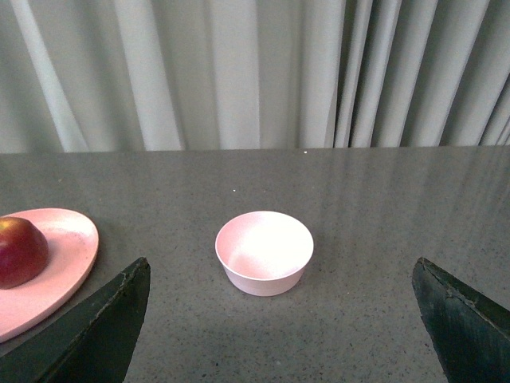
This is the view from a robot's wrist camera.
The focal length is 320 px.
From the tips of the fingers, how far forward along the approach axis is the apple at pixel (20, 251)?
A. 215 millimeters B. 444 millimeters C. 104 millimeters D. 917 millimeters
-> A.
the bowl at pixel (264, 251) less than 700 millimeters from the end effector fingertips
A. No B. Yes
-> B.
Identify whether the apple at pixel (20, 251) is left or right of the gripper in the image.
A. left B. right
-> A.
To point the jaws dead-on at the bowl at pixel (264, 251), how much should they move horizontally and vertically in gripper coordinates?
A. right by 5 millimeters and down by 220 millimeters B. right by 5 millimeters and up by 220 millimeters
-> A.
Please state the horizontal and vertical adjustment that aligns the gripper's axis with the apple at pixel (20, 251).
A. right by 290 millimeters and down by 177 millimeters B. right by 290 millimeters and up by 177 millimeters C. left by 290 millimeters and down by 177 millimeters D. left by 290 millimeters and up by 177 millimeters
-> C.
